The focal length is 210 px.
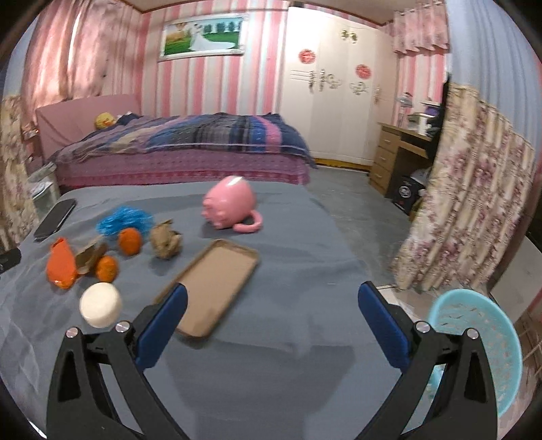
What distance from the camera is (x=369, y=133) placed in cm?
240.9

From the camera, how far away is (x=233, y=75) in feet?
7.995

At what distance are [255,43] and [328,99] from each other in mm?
1404

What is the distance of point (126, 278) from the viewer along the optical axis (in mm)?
226

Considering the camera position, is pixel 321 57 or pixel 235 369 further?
pixel 321 57

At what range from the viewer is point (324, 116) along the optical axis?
2301 millimetres

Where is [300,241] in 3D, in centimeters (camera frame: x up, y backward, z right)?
(-3.1, -32.9, 4.6)

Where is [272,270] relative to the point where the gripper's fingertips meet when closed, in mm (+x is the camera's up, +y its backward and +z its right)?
(-27, -143, 1)

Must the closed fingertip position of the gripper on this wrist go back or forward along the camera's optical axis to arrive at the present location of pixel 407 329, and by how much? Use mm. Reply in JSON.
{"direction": "back", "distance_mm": 66}

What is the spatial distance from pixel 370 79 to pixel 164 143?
2554 mm

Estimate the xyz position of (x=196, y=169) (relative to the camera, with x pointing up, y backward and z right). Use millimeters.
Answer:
(319, -1171, -452)

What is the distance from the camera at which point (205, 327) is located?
0.620ft

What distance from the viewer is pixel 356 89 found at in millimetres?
2101

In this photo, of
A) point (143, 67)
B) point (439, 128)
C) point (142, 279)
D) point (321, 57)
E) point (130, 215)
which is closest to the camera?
point (142, 279)

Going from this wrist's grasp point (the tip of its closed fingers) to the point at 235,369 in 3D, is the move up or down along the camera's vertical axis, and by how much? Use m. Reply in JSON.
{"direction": "down", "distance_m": 0.100}

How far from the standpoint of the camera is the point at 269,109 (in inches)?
108.54

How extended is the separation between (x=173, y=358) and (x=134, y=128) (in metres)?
2.128

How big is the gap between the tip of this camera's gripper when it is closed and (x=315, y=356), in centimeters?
11.4

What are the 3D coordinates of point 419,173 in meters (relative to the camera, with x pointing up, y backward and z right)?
(0.472, -1.603, 1.420)

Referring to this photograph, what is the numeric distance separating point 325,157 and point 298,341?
2676 mm

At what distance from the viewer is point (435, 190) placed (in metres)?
0.611

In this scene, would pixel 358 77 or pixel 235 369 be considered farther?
pixel 358 77

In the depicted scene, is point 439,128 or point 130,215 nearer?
point 130,215

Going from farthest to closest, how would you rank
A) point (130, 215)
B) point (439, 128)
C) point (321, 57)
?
point (321, 57)
point (439, 128)
point (130, 215)

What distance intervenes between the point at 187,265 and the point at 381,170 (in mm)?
2219

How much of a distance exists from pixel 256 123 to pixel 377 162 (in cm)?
141.1

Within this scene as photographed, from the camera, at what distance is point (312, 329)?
0.200m
